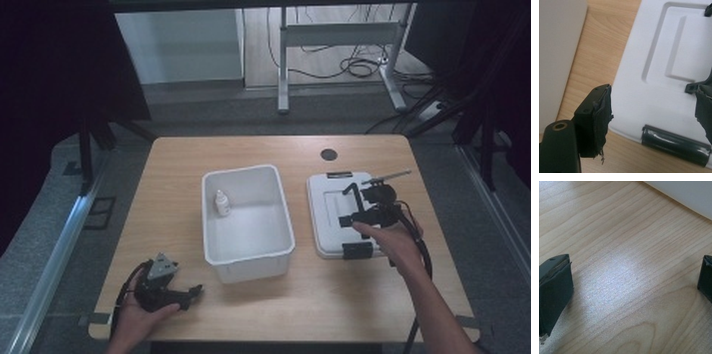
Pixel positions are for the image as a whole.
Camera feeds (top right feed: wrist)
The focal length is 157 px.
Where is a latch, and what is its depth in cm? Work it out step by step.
Location: (675, 143)
Edges: (642, 133), (709, 157)
Size in pixels = √((709 - 642)² + (157 - 133)²) = 71 px
True size ≈ 6.9 cm
Distance from the camera = focal length × true size / size in pixels = 157 × 6.9 / 71 = 15.3 cm
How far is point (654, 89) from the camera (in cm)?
17.5
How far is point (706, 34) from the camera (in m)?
0.18
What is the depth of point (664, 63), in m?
0.18
